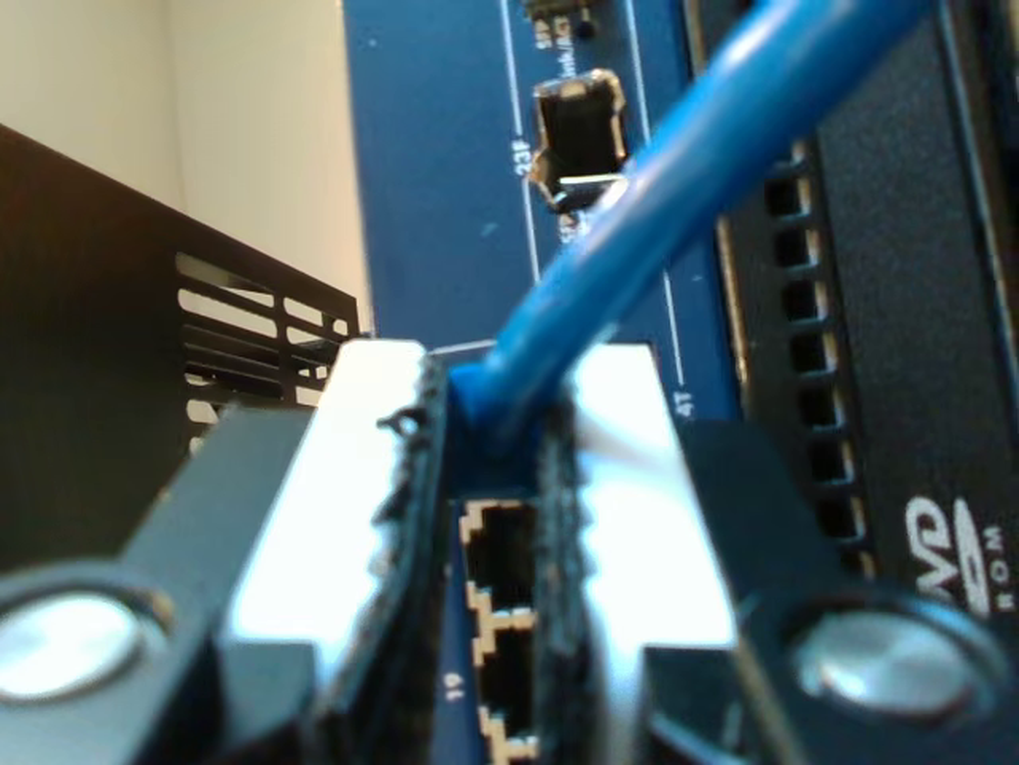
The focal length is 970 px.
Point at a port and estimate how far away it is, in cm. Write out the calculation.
Pixel: (581, 155)
Edges: (578, 77), (578, 209)
Apparent span = 209 - 77 = 132 px
Real span ≈ 1.7 cm
Distance = focal length · real span / apparent span = 970 · 1.7 / 132 = 12.5 cm
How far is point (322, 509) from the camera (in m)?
0.08
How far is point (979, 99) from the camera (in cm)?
10.1
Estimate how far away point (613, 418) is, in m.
0.09
